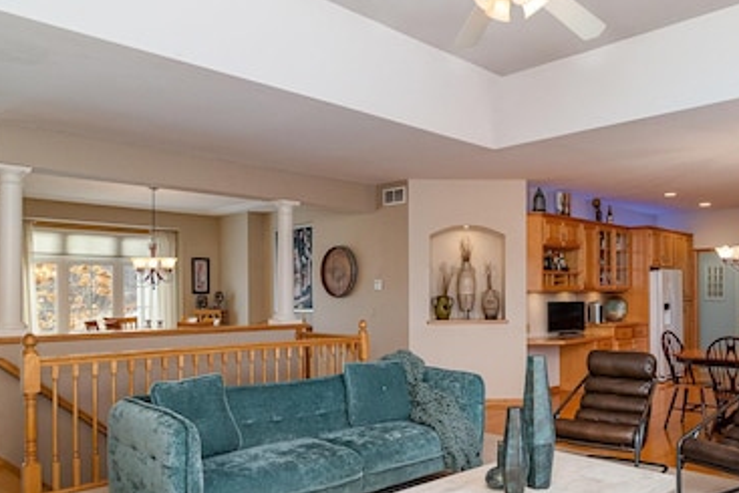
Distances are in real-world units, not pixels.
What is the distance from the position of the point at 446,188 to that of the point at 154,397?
14.9ft

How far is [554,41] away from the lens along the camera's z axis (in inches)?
183

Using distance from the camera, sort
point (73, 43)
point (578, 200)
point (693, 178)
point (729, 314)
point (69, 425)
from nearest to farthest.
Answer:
point (73, 43), point (69, 425), point (693, 178), point (578, 200), point (729, 314)

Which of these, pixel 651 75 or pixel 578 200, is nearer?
pixel 651 75

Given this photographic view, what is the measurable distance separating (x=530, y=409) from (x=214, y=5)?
2.78 metres

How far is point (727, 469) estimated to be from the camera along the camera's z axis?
3437mm

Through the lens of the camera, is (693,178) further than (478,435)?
Yes

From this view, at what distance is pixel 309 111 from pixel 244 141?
47.6 inches

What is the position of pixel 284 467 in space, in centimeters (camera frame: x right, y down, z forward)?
(-44, 118, 342)

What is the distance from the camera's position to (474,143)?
5563 millimetres

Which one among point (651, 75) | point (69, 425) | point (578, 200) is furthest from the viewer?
point (578, 200)

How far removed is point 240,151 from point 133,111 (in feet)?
4.51

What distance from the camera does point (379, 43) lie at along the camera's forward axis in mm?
4657

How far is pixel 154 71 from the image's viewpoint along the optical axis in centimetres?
401

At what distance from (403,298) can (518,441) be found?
182 inches

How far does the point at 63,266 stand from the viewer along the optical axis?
33.5ft

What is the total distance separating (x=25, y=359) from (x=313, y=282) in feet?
15.8

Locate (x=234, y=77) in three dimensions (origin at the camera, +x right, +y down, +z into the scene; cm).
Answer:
(-77, -98, 403)

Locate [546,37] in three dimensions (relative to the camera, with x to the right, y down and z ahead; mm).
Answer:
(1257, -1461, 4585)

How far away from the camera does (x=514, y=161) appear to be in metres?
6.30

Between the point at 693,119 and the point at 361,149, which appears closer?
the point at 693,119

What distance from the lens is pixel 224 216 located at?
37.7 feet

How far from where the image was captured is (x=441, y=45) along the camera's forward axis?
16.1 feet
